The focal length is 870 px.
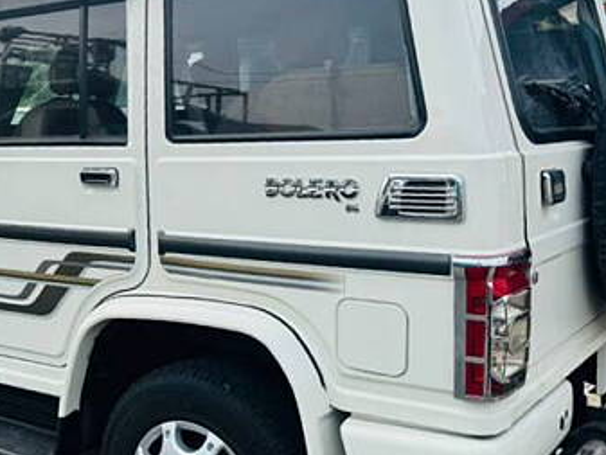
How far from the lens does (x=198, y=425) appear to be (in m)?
2.80

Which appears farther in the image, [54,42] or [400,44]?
[54,42]

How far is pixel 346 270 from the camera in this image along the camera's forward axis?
256cm

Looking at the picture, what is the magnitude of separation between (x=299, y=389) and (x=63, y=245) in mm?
1100

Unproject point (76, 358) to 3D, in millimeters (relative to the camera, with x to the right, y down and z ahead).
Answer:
(-814, 473, 3051)

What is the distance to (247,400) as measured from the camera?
2.73 meters

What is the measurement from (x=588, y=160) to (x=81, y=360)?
1887mm

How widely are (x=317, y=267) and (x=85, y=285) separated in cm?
96

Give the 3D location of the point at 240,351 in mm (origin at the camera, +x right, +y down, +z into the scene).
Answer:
(-211, 414, 2886)

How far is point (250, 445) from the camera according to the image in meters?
2.68

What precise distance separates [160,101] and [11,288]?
1014 mm

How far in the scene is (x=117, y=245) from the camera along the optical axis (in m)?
2.99

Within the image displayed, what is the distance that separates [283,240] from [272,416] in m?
0.55

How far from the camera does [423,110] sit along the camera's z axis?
8.14 ft

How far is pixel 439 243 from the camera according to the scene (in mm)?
2428

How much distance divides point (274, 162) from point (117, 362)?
1058 millimetres

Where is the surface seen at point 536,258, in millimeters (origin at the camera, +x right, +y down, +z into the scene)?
(661, 88, 2587)

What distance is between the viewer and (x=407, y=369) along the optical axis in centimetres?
249

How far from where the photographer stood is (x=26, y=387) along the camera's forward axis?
10.8ft

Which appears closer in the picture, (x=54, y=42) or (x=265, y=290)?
(x=265, y=290)

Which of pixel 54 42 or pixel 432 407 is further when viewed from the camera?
pixel 54 42
